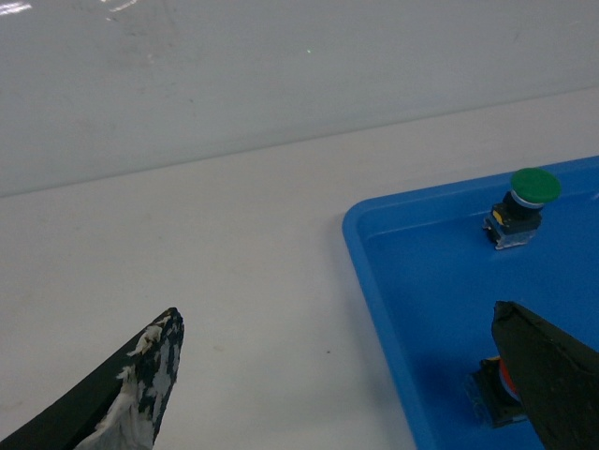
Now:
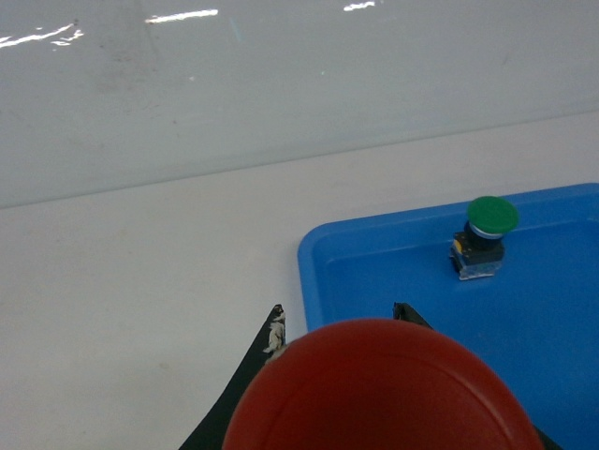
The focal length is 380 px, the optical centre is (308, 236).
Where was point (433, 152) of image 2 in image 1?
[449, 127]
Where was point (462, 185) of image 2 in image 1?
[482, 158]
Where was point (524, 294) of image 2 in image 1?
[556, 260]
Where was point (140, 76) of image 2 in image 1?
[156, 51]
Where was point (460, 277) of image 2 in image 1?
[497, 246]
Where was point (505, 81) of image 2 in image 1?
[515, 56]
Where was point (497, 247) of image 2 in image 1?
[535, 216]
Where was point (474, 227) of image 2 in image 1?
[518, 197]
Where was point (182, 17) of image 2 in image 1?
out of view
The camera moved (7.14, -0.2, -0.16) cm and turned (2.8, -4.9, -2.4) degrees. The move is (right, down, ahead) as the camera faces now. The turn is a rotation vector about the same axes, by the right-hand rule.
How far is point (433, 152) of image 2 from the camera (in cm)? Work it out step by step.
Same point in image 1: (449, 127)
Lens distortion: small
With the camera's turn undone = (449, 127) rotated by (-2.8, 4.9, 2.4) degrees = (489, 150)
Disparity in x = 489 - 433 = 56 px
Pixels from centre = 489 - 308 = 181 px
Depth = (focal length * move right - pixels from centre * move ahead) / disparity = (380 * 7.14 - 181 * (-0.16)) / 56 = (2713.2 - (-28.96)) / 56 = 2742.16 / 56 = 49.0 cm
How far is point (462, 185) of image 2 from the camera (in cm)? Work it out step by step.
Same point in image 1: (482, 158)
Lens distortion: small
With the camera's turn undone = (482, 158) rotated by (-2.8, 4.9, 2.4) degrees = (524, 182)
Disparity in x = 524 - 462 = 62 px
Pixels from centre = 524 - 308 = 216 px
Depth = (focal length * move right - pixels from centre * move ahead) / disparity = (380 * 7.14 - 216 * (-0.16)) / 62 = (2713.2 - (-34.56)) / 62 = 2747.76 / 62 = 44.3 cm
